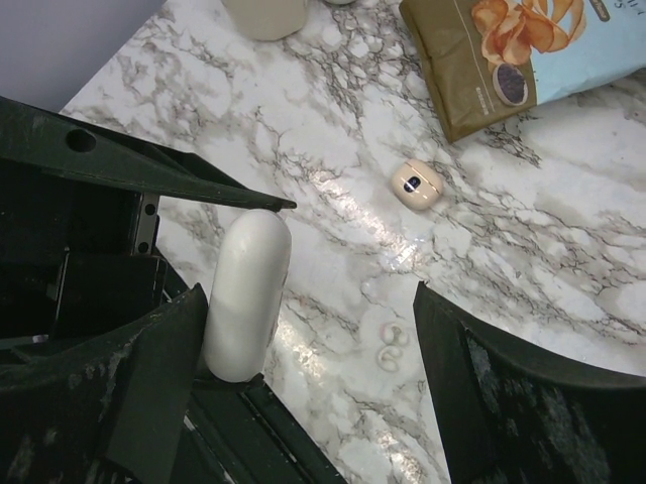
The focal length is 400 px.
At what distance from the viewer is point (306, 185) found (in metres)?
0.476

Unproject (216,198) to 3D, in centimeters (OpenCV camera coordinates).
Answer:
(-4.2, -1.8, 15.3)

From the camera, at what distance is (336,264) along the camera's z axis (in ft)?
1.472

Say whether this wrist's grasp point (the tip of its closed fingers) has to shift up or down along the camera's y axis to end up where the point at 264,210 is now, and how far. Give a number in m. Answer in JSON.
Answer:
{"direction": "up", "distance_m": 0.032}

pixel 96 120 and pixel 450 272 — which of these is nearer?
pixel 450 272

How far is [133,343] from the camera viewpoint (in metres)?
0.093

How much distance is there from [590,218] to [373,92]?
27.6 centimetres

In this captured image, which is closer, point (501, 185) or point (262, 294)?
point (262, 294)

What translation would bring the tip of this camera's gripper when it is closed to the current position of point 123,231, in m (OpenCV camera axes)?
(-0.097, -0.026, 0.052)

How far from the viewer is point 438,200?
0.437 m

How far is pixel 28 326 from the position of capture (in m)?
0.169

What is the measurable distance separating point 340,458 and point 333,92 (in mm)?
419

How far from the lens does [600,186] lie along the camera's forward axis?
40.3 centimetres

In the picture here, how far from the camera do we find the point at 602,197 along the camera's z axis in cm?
40.1

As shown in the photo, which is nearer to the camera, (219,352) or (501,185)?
(219,352)

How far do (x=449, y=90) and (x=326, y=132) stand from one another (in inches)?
5.82

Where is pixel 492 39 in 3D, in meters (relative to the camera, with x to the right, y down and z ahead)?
(0.176, -0.217, 0.416)

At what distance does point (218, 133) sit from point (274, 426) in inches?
14.32

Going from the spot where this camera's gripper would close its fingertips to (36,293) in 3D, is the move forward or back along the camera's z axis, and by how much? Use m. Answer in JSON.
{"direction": "forward", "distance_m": 0.022}

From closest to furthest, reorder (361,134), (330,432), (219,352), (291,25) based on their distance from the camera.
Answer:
(219,352), (330,432), (361,134), (291,25)

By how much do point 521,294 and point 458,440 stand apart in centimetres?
34.2

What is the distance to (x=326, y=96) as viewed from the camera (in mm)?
492

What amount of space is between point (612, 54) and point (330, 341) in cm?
39.7

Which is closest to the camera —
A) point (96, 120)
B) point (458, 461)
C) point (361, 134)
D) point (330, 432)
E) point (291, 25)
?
point (458, 461)

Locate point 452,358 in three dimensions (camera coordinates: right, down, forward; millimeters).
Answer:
(33, 30, 104)

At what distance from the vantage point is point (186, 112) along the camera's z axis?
535 mm

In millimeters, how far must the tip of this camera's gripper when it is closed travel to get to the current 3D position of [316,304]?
300
